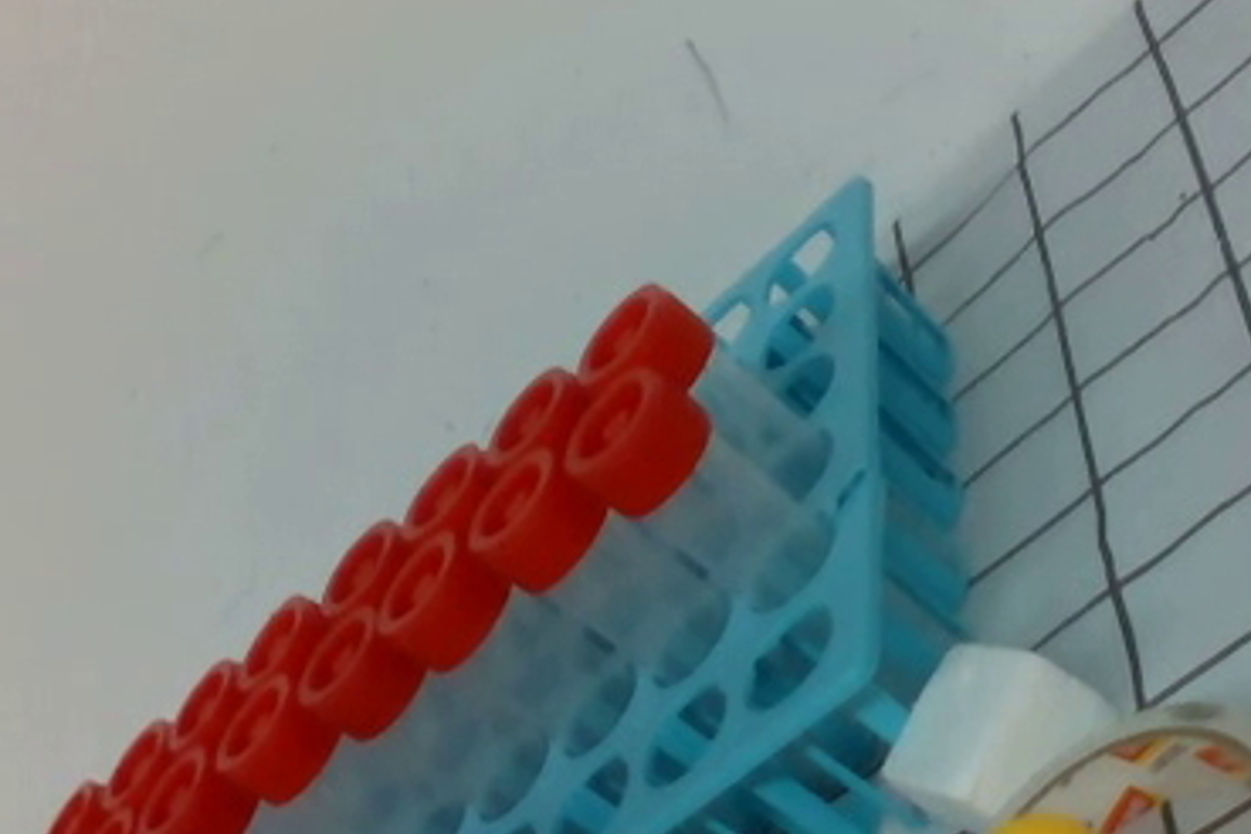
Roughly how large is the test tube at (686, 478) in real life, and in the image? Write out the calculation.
True span ~ 5.6 cm
Endpoints: (590, 409), (815, 571)
Span in the image = sqrt((815 - 590)**2 + (571 - 409)**2) = 277 px
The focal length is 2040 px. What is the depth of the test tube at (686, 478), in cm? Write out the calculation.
Distance from the camera = focal length * true span / span in the image = 2040 * 5.6 / 277 = 41.2 cm
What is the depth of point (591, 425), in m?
0.401
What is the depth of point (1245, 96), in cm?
48.1
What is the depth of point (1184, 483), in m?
0.417
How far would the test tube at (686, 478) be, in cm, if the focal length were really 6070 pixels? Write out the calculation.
Distance from the camera = focal length * true span / span in the image = 6070 * 5.6 / 277 = 122.7 cm
